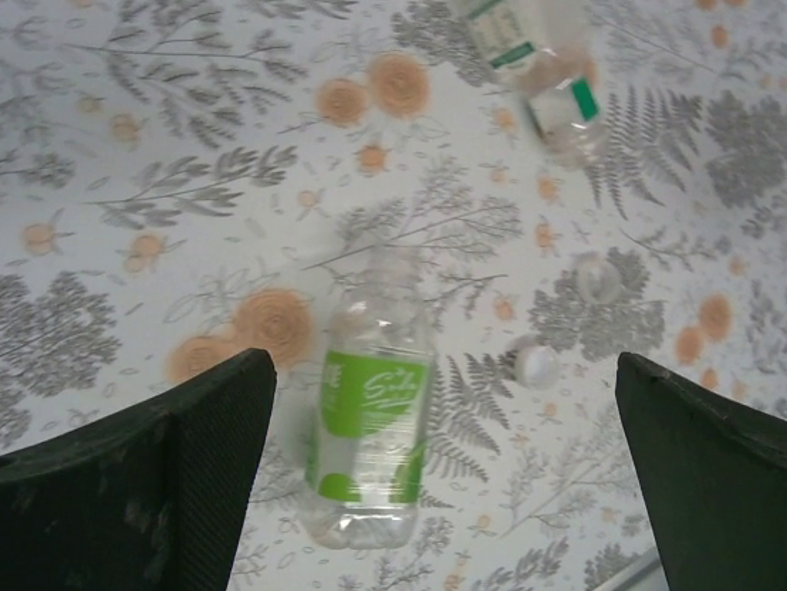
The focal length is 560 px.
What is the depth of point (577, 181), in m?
0.416
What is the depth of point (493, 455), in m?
0.374
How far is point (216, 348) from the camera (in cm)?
30.3
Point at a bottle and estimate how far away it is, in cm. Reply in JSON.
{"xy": [365, 461], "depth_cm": 27.6}
